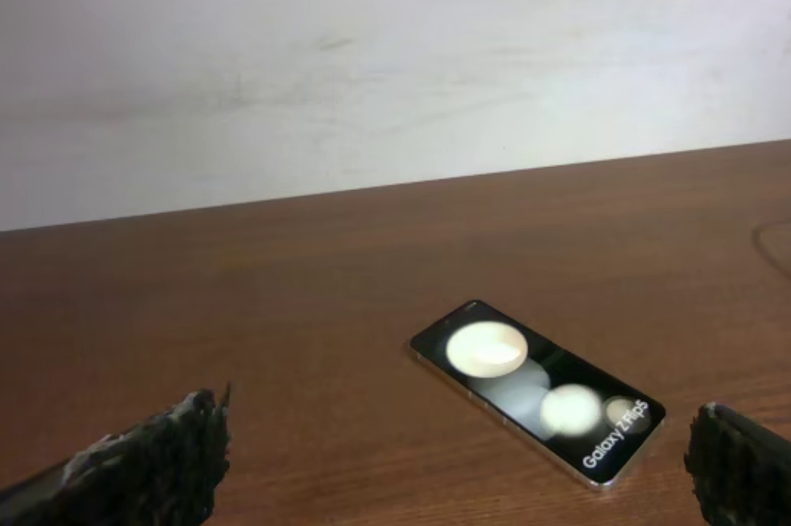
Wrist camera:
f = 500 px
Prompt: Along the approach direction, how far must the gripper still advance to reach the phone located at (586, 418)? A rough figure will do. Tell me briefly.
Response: About 15 cm along the axis.

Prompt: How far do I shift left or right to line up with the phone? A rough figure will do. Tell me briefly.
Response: 7 cm to the right, more or less.

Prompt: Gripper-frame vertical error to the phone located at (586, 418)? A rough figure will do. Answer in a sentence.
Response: It's 15 cm down in the gripper's frame.

